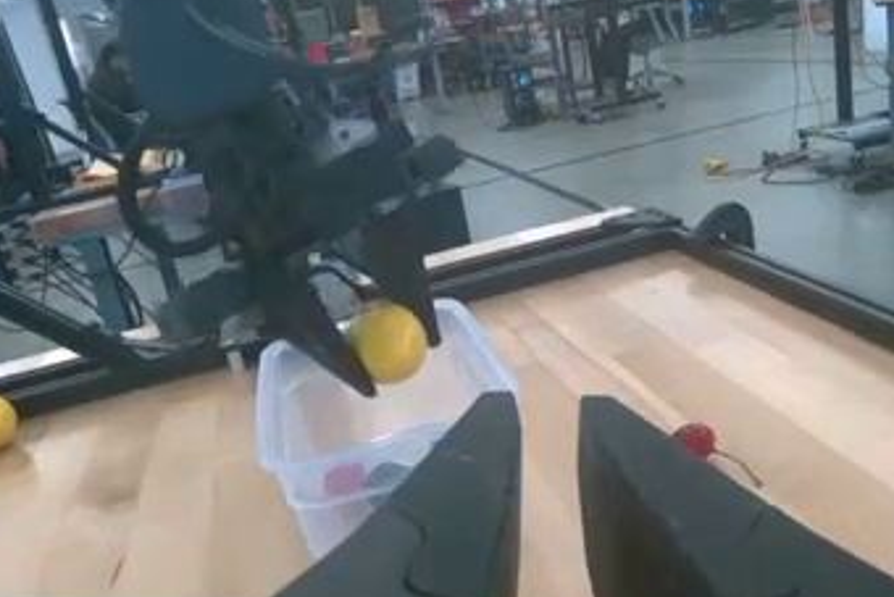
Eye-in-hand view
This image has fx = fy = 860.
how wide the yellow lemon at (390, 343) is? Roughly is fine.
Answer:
34 mm
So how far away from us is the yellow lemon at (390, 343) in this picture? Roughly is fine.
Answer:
448 mm
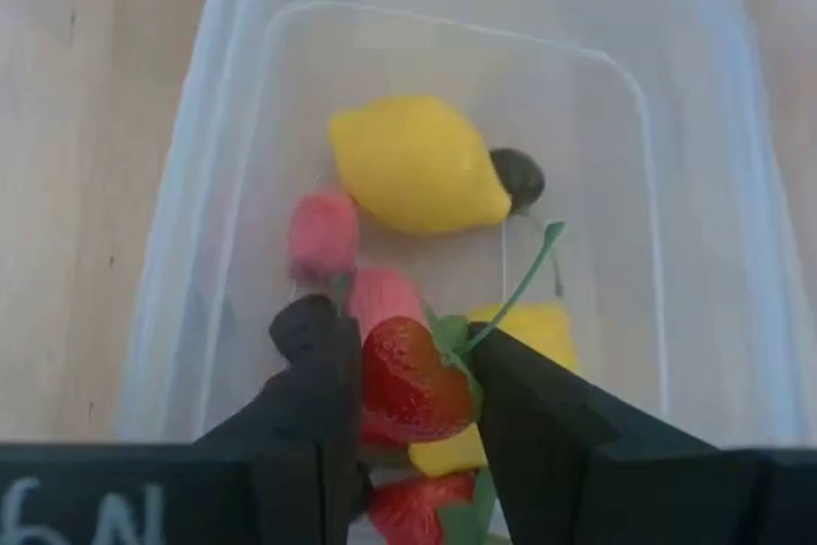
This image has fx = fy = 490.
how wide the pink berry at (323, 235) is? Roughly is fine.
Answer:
22 mm
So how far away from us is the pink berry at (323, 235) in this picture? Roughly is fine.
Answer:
153 mm
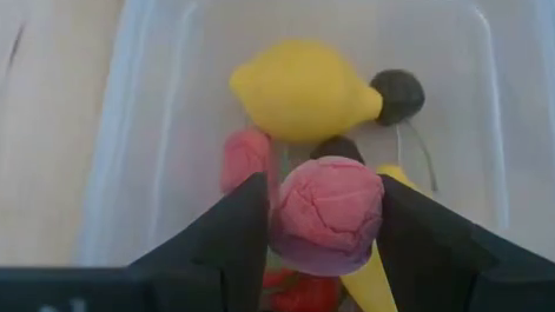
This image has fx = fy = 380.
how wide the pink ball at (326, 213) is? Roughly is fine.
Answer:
25 mm
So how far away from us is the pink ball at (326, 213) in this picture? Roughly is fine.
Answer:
91 mm
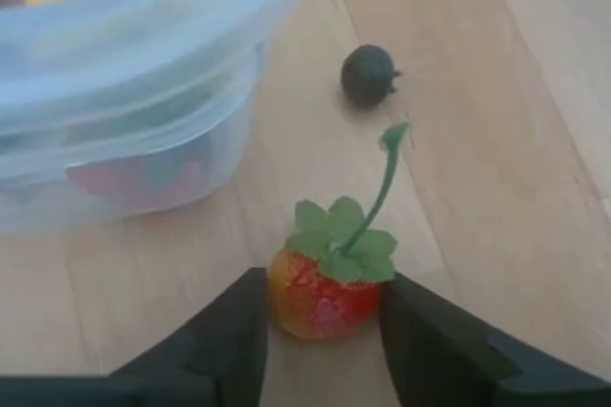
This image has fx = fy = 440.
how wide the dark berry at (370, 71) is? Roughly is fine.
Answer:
16 mm
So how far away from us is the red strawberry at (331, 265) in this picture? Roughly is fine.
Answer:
97 mm
